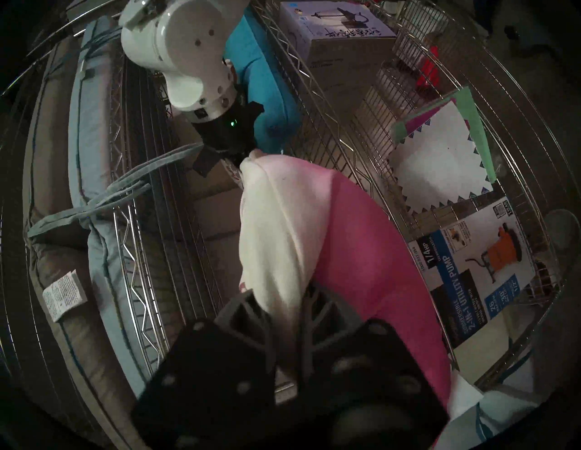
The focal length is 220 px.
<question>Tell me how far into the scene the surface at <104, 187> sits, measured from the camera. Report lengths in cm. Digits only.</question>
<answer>31.4</answer>
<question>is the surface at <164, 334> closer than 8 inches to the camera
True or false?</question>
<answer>False</answer>
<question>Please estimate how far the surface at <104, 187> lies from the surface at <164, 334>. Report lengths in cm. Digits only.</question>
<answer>24.9</answer>
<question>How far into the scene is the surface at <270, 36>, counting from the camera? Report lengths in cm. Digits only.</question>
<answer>45.4</answer>
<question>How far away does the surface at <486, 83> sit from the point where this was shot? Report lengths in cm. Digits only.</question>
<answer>69.2</answer>
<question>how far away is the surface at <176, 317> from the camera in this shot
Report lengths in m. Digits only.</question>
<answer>0.372</answer>
